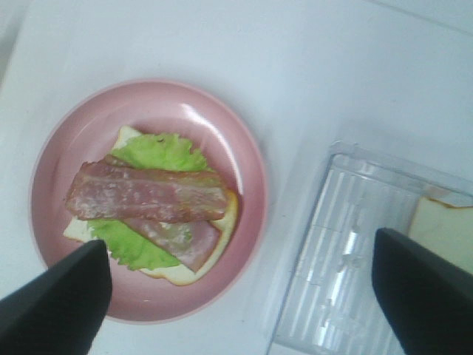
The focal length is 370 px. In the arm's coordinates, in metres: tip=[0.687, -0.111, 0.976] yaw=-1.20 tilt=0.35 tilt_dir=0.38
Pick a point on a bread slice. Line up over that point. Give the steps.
Bread slice: at (77, 231)
Going straight down, the gripper lands at: (231, 195)
Error right in the picture: about -0.132 m
Error up in the picture: about -0.031 m
Picture right, in the arm's axes = (cos(yaw), sin(yaw)) = (cos(-1.20), sin(-1.20)) = (0.362, -0.932)
Picture up, in the arm's axes = (-sin(yaw), cos(yaw)) = (0.932, 0.362)
Move = error right * picture right + error up * picture up = -0.132 * (0.362, -0.932) + (-0.031) * (0.932, 0.362) = (-0.077, 0.112) m
New position = tip + move = (0.687, -0.111) + (-0.077, 0.112) = (0.610, 0.001) m
Length of the move = sqrt((-0.077)^2 + 0.112^2) = 0.136 m
Lined up before moving (within 0.02 m)? 0.136 >= 0.02, so no
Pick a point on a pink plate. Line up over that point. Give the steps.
Pink plate: at (155, 106)
Going straight down, the gripper lands at: (231, 195)
Error right in the picture: about -0.071 m
Error up in the picture: about 0.080 m
Picture right, in the arm's axes = (cos(yaw), sin(yaw)) = (cos(-1.20), sin(-1.20)) = (0.362, -0.932)
Picture up, in the arm's axes = (-sin(yaw), cos(yaw)) = (0.932, 0.362)
Move = error right * picture right + error up * picture up = -0.071 * (0.362, -0.932) + 0.080 * (0.932, 0.362) = (0.049, 0.095) m
New position = tip + move = (0.687, -0.111) + (0.049, 0.095) = (0.736, -0.016) m
Length of the move = sqrt(0.049^2 + 0.095^2) = 0.107 m
Lined up before moving (within 0.02 m)? 0.107 >= 0.02, so no
